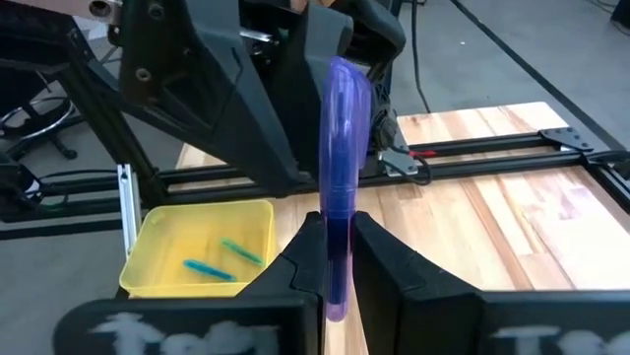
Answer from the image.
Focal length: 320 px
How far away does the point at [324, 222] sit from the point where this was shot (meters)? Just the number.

0.098

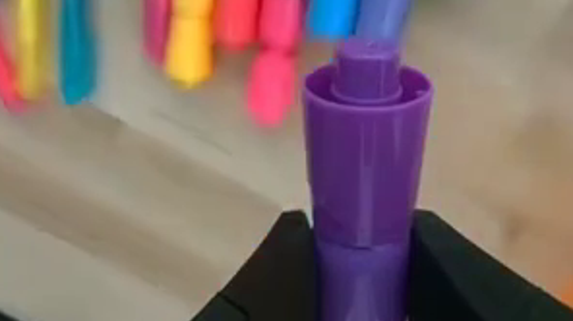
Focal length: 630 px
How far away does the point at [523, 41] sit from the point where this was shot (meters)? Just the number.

0.218

